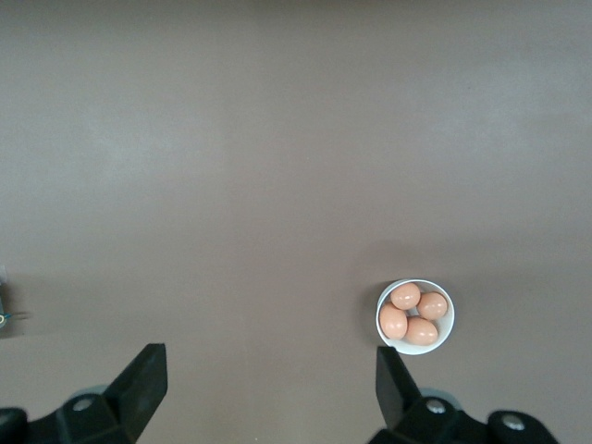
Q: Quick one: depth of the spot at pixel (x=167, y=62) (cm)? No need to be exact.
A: It's 54 centimetres away.
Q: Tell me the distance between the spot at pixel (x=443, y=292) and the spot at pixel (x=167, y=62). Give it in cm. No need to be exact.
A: ~55 centimetres
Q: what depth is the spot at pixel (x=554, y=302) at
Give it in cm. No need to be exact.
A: Around 58 centimetres.
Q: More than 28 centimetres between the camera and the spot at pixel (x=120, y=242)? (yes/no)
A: yes
